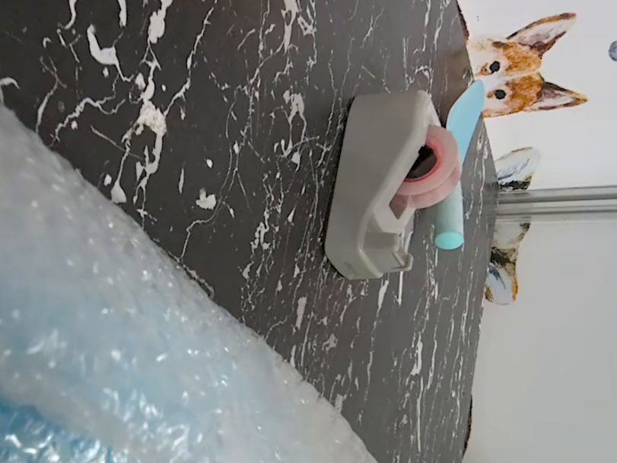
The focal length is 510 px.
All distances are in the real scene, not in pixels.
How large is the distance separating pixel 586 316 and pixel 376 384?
1.643 feet

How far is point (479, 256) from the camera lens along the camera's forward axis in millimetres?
770

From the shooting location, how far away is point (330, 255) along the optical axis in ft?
1.149

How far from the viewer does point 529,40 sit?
0.705 metres

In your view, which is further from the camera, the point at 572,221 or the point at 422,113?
the point at 572,221

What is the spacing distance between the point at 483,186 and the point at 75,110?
682mm

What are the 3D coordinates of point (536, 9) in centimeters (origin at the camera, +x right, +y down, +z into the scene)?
(23.6, -22.4, 67.4)

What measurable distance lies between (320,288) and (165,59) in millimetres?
181

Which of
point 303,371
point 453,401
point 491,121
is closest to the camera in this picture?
point 303,371

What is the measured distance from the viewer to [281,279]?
0.302 metres

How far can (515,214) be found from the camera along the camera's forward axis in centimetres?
92.8

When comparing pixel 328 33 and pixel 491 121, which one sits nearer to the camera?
pixel 328 33

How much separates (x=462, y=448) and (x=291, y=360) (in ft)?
1.851

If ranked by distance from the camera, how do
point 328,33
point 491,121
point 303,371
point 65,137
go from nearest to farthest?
point 65,137 → point 303,371 → point 328,33 → point 491,121

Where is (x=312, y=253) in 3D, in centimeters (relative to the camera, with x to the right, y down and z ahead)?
(-0.1, 1.4, 33.6)

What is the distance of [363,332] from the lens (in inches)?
16.19

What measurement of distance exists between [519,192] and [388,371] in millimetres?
543

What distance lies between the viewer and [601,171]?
859mm

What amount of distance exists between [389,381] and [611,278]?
50.8 cm

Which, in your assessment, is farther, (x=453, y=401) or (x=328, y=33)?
(x=453, y=401)

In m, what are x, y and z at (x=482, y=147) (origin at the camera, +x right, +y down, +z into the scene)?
(0.216, -0.099, 0.772)

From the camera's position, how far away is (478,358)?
33.44 inches

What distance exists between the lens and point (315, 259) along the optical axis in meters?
0.339
